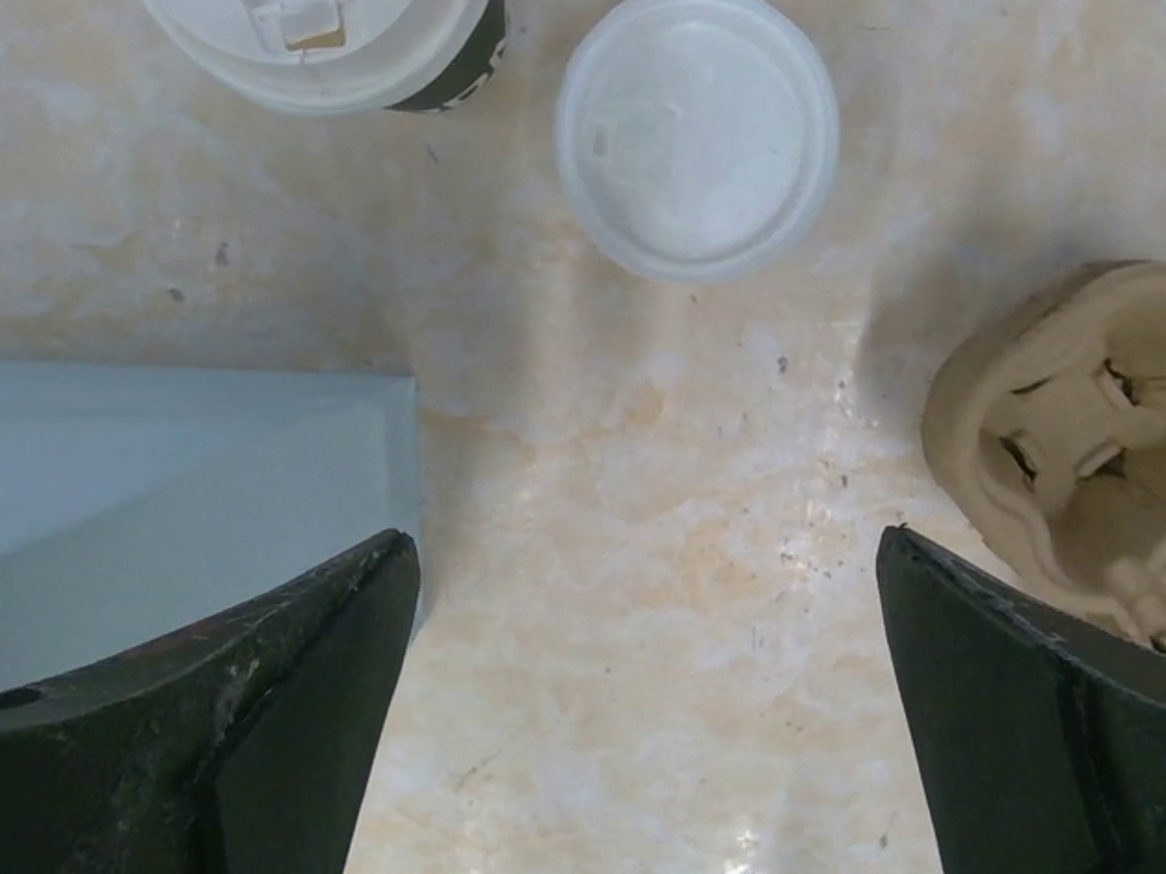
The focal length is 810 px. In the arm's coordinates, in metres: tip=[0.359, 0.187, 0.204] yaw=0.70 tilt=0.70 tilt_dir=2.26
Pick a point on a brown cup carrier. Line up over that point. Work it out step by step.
Brown cup carrier: at (1113, 423)
Where the gripper would land: (648, 407)
Error right in the image ~ 0.176 m
Error up in the image ~ -0.001 m
Image right, in the arm's axes = (cos(yaw), sin(yaw)) = (cos(0.70), sin(0.70)) = (0.765, 0.644)
Image up, in the arm's axes = (-sin(yaw), cos(yaw)) = (-0.644, 0.765)
Move = error right * image right + error up * image up = 0.176 * (0.765, 0.644) + (-0.001) * (-0.644, 0.765) = (0.135, 0.113) m
New position = tip + move = (0.359, 0.187) + (0.135, 0.113) = (0.494, 0.300) m
Distance to move = sqrt(0.135**2 + 0.113**2) = 0.176 m
Already lined up (within 0.02 m)? 0.176 >= 0.02, so no
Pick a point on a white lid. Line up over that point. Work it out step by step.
White lid: at (698, 101)
Where the gripper would land: (648, 407)
Error right in the image ~ 0.016 m
Error up in the image ~ 0.108 m
Image right, in the arm's axes = (cos(yaw), sin(yaw)) = (cos(0.70), sin(0.70)) = (0.765, 0.644)
Image up, in the arm's axes = (-sin(yaw), cos(yaw)) = (-0.644, 0.765)
Move = error right * image right + error up * image up = 0.016 * (0.765, 0.644) + 0.108 * (-0.644, 0.765) = (-0.057, 0.093) m
New position = tip + move = (0.359, 0.187) + (-0.057, 0.093) = (0.302, 0.280) m
Distance to move = sqrt((-0.057)**2 + 0.093**2) = 0.109 m
Already lined up (within 0.02 m)? 0.109 >= 0.02, so no
